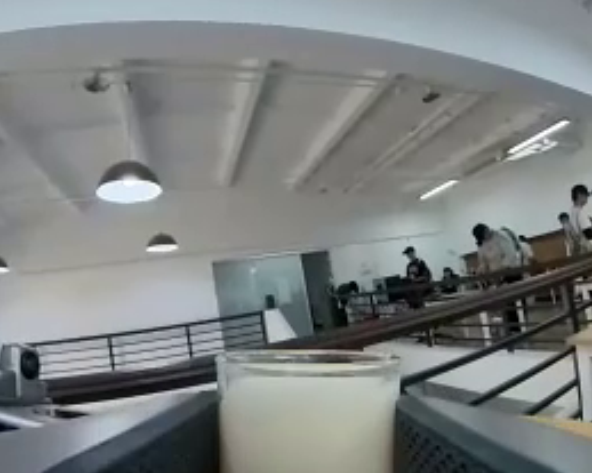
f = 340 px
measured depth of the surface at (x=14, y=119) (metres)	3.34
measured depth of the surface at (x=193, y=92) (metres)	3.87
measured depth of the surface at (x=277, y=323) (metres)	6.40
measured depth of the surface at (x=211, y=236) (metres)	6.57
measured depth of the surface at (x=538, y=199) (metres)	5.39
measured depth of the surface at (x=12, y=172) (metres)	4.36
